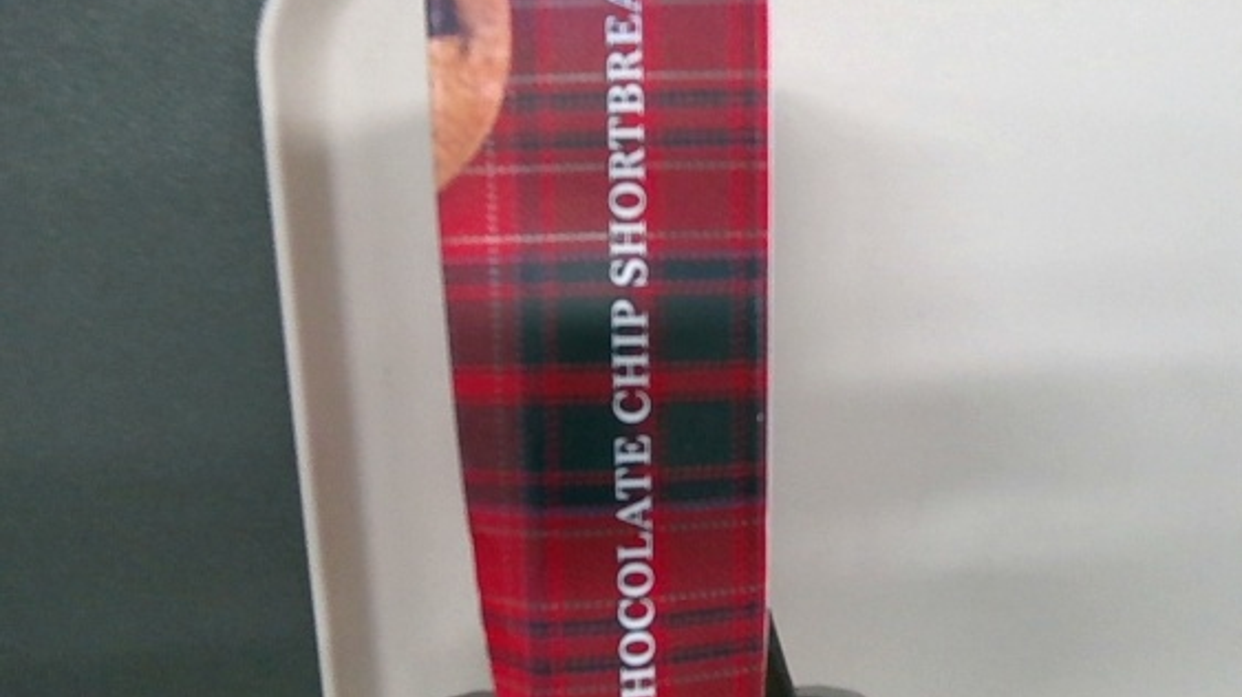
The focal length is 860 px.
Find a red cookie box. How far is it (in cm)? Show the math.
Pixel: (607, 331)
Edges: (453, 373), (766, 373)
Apparent size = 766 - 453 = 313 px
Real size ≈ 3.4 cm
Distance from the camera = focal length * real size / apparent size = 860 * 3.4 / 313 = 9.3 cm
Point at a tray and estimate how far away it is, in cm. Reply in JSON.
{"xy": [1060, 378], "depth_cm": 23.2}
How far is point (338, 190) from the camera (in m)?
0.195
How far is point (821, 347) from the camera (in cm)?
21.9
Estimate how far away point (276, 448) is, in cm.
20.1
